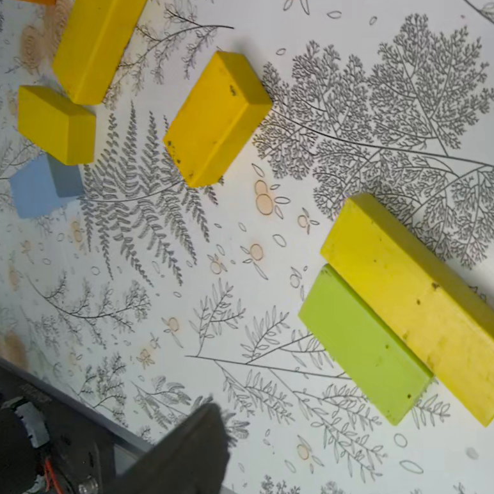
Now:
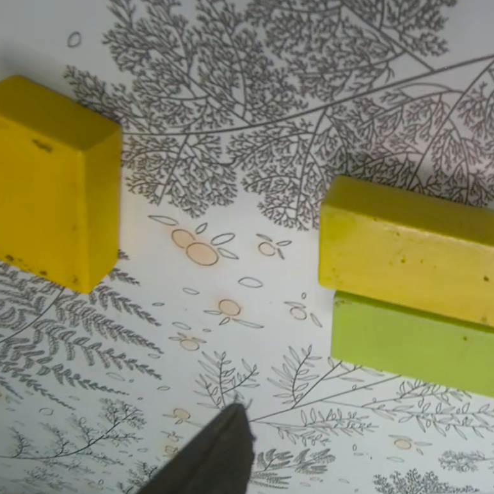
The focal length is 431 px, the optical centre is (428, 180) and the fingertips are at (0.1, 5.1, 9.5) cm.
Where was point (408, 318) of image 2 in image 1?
[357, 306]
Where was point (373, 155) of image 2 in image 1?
[393, 190]
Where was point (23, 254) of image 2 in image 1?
[177, 144]
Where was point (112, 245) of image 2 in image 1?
[221, 171]
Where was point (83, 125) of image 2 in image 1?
[257, 92]
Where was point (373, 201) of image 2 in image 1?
[378, 213]
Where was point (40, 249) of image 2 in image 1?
[188, 145]
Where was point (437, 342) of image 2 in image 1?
[368, 339]
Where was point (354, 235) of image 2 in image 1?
[355, 225]
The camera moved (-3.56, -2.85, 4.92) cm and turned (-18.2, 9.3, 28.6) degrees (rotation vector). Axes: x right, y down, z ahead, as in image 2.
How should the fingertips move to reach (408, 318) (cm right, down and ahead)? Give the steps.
In image 1: (357, 306)
Lens distortion: small
Without the rotation = (357, 306) rotated by (18.2, -9.3, -28.6) degrees = (326, 207)
Shift in y = 207 - 318 = -111 px
Pixels from centre = 207 - 180 = 27 px
Depth = (focal length * move down - pixels from centre * move ahead) / shift = (431 * (-2.85) - 27 * 4.92) / (-111) = (-1228.35 - 132.84) / (-111) = -1361.19 / (-111) = 12.3 cm
Right of the camera ≈ -0.6 cm
Down from the camera ≈ 3.7 cm
Offset = (right, down, depth) - fingertips = (-0.6, 3.7, 12.3) - (0.1, 5.1, 9.5) = (-0.7, -1.4, 2.8) cm
Would closing now pinch that exact spot? no
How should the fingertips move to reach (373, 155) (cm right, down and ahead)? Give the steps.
In image 1: (393, 190)
Lens distortion: small
Without the rotation = (393, 190) rotated by (18.2, -9.3, -28.6) degrees = (295, 89)
Shift in x = 295 - 373 = -78 px
Pixels from centre = 295 - 428 = -133 px
Depth = (focal length * move right - pixels from centre * move ahead) / shift = (431 * (-3.56) - (-133) * 4.92) / (-78) = (-1534.36 - (-654.36)) / (-78) = -880 / (-78) = 11.3 cm
Right of the camera = (x - centre x) * depth / focal length = (373 - 428) * 11.3 / 431 = -1.4 cm
Down from the camera = (y - centre y) * depth / focal length = (155 - 180) * 11.3 / 431 = -0.7 cm
Offset = (right, down, depth) - fingertips = (-1.4, -0.7, 11.3) - (0.1, 5.1, 9.5) = (-1.5, -5.8, 1.8) cm
Would closing now pinch that exact spot? no
